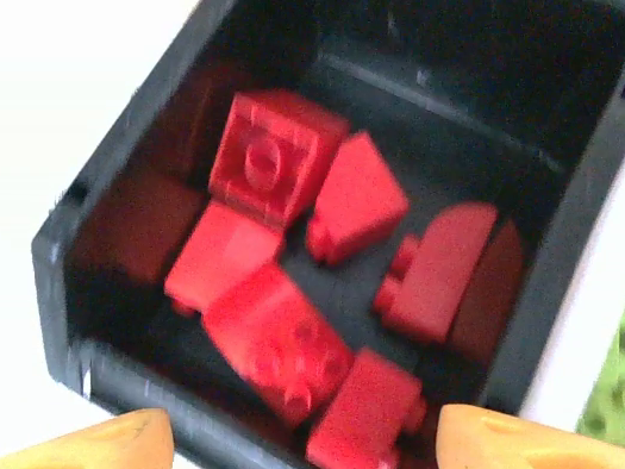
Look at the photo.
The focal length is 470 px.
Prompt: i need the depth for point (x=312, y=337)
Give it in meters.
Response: 0.148 m

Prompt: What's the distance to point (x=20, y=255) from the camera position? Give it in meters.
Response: 0.191 m

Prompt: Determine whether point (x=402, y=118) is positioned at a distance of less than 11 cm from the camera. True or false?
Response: false

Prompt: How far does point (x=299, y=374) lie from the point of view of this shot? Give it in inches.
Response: 5.7 in

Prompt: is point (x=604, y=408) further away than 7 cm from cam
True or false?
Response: true

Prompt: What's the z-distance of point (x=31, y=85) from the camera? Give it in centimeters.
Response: 21.4 cm

